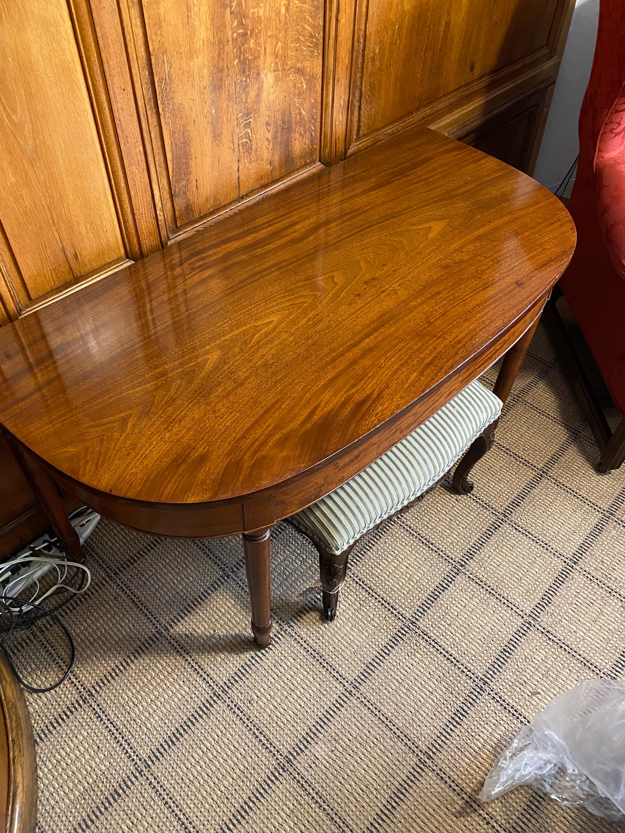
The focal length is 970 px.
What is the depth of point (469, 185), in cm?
191.5
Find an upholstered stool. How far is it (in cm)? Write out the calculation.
Pixel: (393, 482)
Endpoints: (320, 552), (490, 392)
Size in the image = √((490 - 320)² + (552 - 392)²) = 233 px
True size ≈ 43.0 cm
Depth = focal length × true size / size in the image = 970 × 43.0 / 233 = 179.0 cm
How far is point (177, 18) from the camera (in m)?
1.584
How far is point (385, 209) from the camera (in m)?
1.853
